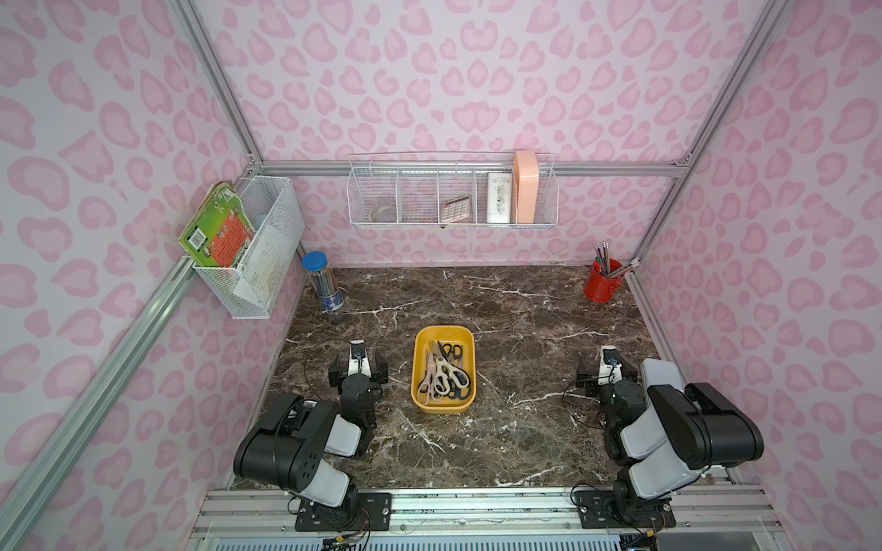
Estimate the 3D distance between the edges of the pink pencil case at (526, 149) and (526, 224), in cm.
18.6
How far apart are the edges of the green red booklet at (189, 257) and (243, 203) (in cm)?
18.4
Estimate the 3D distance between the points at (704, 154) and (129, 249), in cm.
131.7
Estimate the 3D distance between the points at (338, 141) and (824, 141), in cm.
105.6
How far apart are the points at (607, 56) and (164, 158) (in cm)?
97.6
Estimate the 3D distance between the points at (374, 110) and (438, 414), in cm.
79.9
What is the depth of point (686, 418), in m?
0.484
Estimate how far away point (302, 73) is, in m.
0.810
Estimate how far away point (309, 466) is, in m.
0.466
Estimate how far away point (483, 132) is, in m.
0.925
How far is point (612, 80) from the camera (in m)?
0.825
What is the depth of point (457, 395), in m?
0.919
